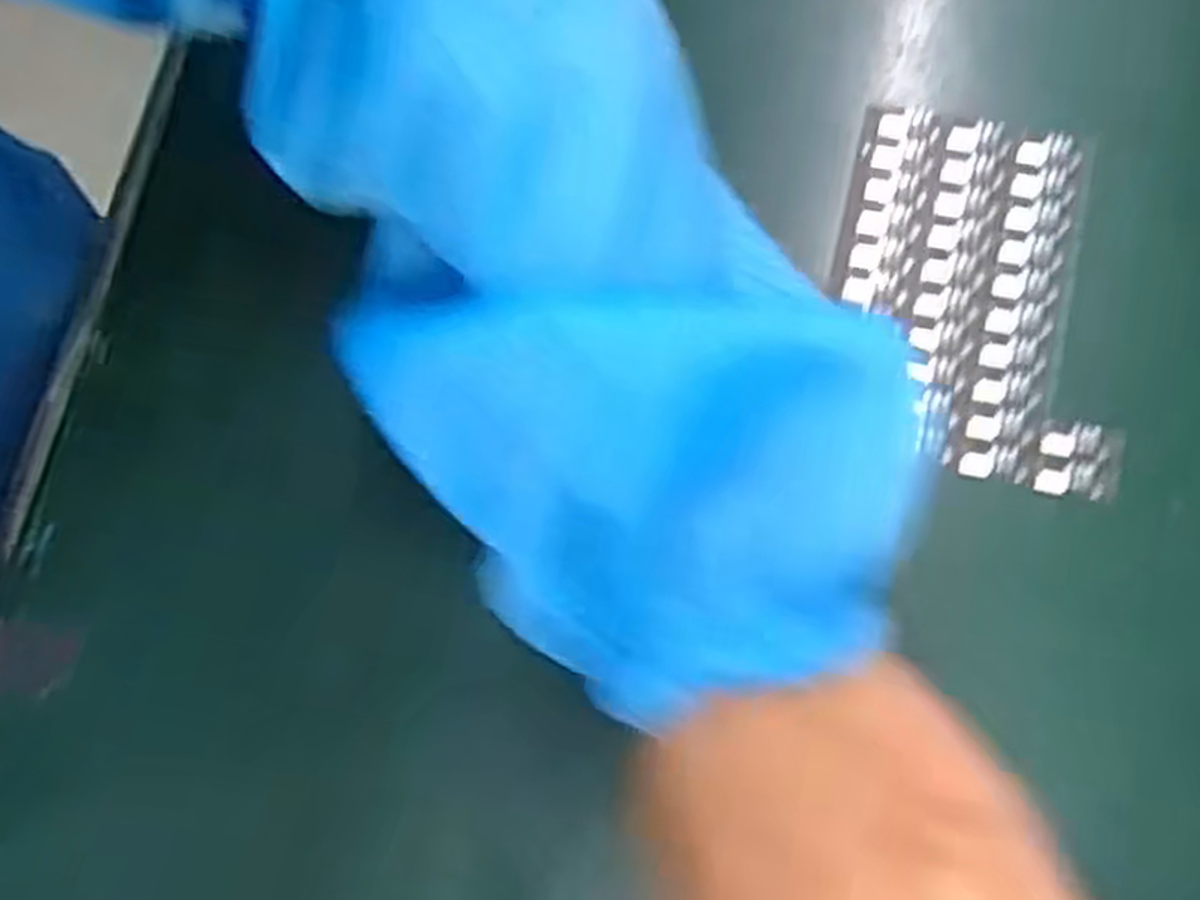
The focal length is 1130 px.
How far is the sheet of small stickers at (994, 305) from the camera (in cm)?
31.0
